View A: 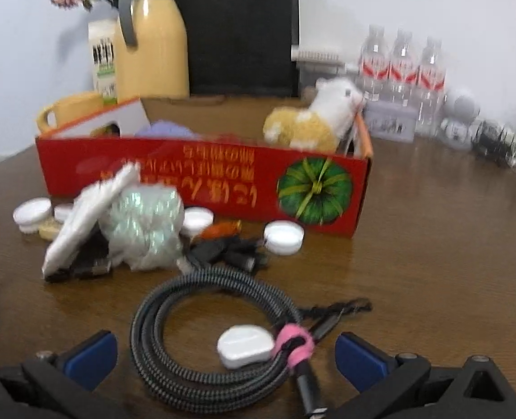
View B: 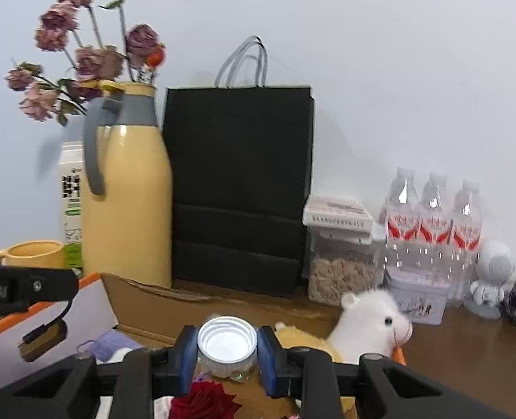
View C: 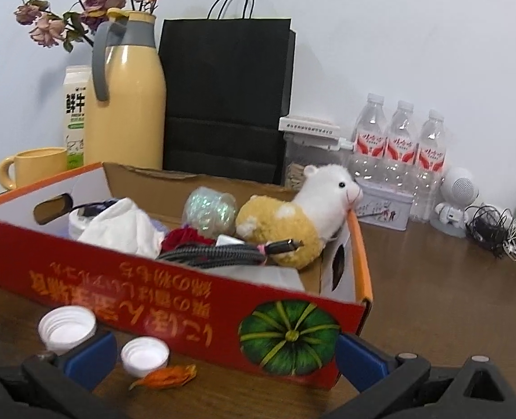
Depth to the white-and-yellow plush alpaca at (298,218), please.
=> around 0.319m
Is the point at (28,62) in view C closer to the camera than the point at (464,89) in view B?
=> nope
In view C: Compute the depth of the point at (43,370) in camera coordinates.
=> around 0.066m
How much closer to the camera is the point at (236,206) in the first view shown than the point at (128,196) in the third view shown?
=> 0.152m
